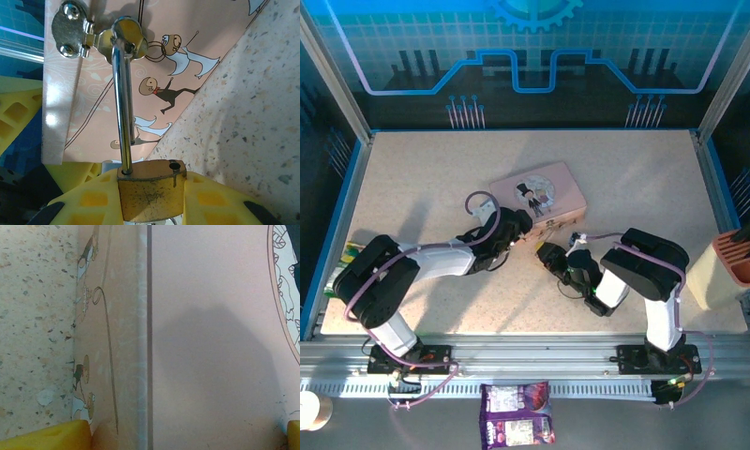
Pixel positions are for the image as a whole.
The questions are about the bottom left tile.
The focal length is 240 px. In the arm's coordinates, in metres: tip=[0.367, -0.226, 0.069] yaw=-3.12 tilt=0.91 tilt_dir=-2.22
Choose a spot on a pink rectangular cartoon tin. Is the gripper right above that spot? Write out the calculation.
Pink rectangular cartoon tin: pixel (213, 321)
Spot straight below the gripper: (185, 434)
Gap right in the image ≈ -0.005 m (measured in the arm's xy plane; from this camera angle, the point appears right of the landing spot)
Gap up in the image ≈ 0.040 m
Image right, in the arm's axes = (cos(yaw), sin(yaw)) = (cos(-3.12), sin(-3.12)) = (-1.000, -0.022)
Image up, in the arm's axes = (-sin(yaw), cos(yaw)) = (0.022, -1.000)
Move = gap right × image right + gap up × image up = -0.005 × (-1.000, -0.022) + 0.040 × (0.022, -1.000) = (0.006, -0.040) m
New position = tip + move = (0.367, -0.226) + (0.006, -0.040) = (0.373, -0.266) m
Length of the move = √(0.006² + (-0.040)²) = 0.040 m
Lined up (within 0.02 m)? 0.040 ≥ 0.02, so no
